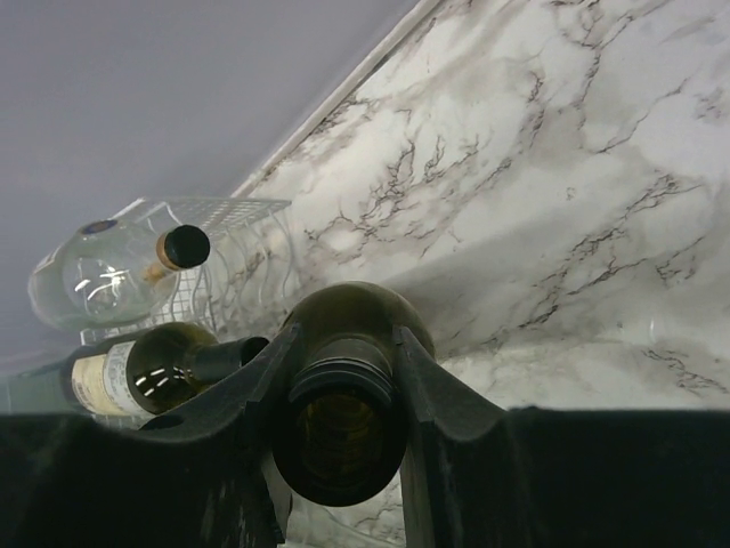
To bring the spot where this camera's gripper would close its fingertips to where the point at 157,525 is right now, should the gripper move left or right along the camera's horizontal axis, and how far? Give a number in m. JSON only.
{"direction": "left", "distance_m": 0.019}

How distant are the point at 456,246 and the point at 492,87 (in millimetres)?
112

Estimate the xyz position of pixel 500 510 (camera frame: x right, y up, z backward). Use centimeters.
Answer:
(1.5, -2.7, -5.1)

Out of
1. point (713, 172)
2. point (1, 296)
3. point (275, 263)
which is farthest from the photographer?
point (1, 296)

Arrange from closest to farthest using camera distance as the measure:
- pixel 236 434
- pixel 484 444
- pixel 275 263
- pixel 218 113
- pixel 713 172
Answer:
pixel 484 444 < pixel 236 434 < pixel 713 172 < pixel 218 113 < pixel 275 263

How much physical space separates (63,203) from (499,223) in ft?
1.389

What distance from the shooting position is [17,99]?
31.3 centimetres

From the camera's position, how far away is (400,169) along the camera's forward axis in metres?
0.361

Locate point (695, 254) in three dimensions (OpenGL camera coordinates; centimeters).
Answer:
(17.4, 1.2, -23.6)

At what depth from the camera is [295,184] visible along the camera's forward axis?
449 mm

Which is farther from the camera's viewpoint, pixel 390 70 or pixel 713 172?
pixel 390 70

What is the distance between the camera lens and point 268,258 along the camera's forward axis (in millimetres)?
488

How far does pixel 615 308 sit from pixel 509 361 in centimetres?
7.9

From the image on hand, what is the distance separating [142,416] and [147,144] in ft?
0.782

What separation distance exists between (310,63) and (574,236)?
0.255 meters

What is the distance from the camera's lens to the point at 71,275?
0.358 metres

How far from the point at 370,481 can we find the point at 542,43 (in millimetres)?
285

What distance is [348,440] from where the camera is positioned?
4.08 inches

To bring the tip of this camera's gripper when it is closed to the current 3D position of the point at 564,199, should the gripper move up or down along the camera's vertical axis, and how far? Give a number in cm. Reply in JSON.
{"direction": "up", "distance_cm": 6.8}

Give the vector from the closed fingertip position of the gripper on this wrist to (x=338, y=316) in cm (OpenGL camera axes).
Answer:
(-0.5, 0.5, -1.8)

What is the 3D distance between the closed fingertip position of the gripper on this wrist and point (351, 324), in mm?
12

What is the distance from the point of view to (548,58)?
278mm

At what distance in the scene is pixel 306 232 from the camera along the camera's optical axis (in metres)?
0.444

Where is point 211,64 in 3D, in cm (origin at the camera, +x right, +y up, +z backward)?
(-12.1, 16.4, -34.2)

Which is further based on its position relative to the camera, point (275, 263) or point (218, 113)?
point (275, 263)

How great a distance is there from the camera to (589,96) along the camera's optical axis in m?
0.264
